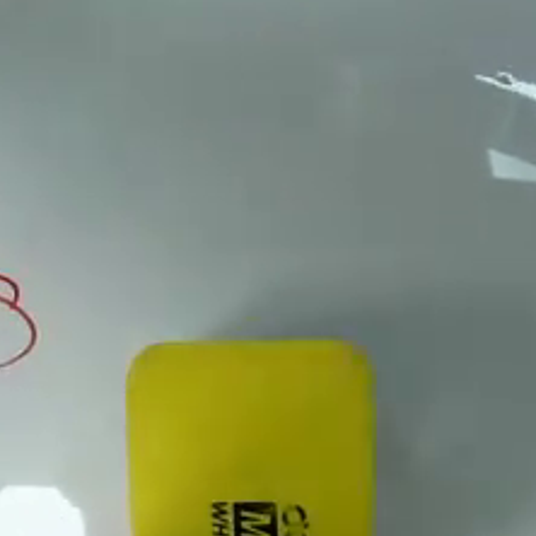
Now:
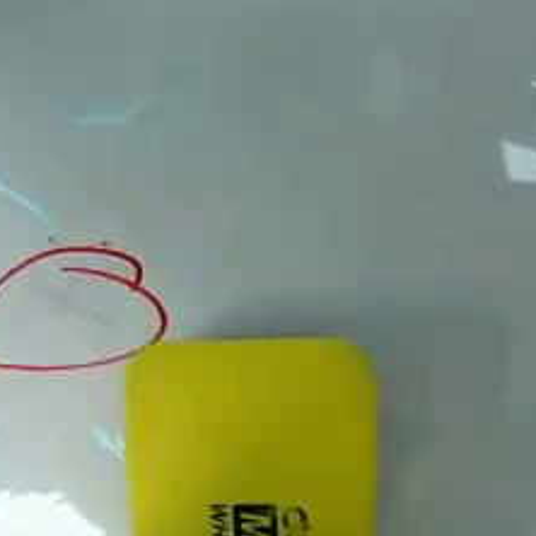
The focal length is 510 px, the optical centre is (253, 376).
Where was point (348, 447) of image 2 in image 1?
moved
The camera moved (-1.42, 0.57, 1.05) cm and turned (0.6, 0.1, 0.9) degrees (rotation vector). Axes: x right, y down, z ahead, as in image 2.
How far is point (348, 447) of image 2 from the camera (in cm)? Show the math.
Match in image 1: it moved, so can't triangulate
Depth ≈ 9.0 cm
